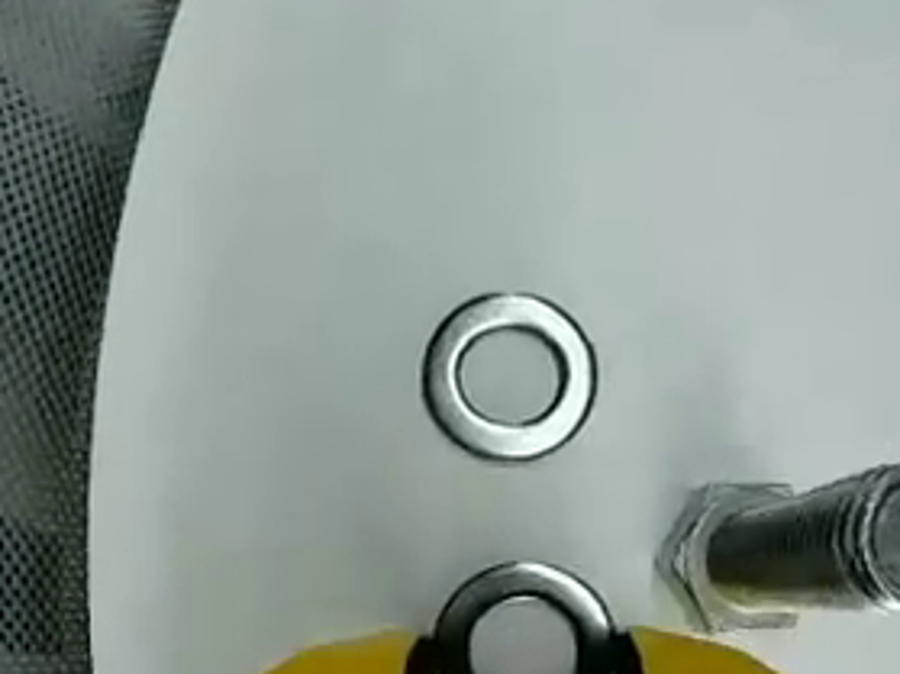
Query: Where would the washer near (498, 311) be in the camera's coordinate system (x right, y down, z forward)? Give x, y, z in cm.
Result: (0.0, -0.5, 14.8)
